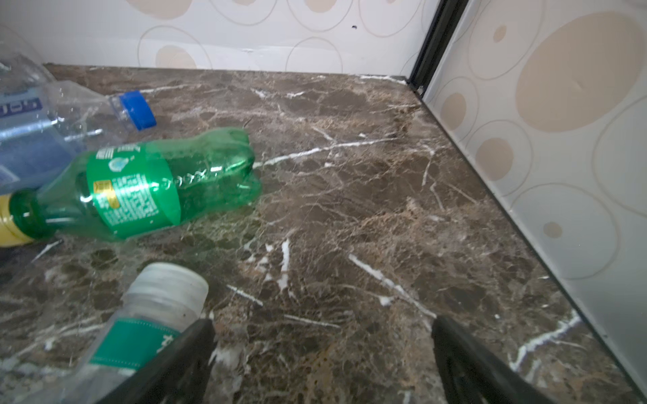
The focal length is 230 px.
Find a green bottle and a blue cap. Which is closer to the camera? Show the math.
Green bottle: at (131, 190), depth ≈ 14.0 cm
Blue cap: at (133, 101), depth ≈ 20.4 cm
Depths: 14.0 < 20.4
Closer: green bottle
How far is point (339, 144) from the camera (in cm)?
27.2
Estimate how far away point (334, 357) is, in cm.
14.8
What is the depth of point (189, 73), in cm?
32.4
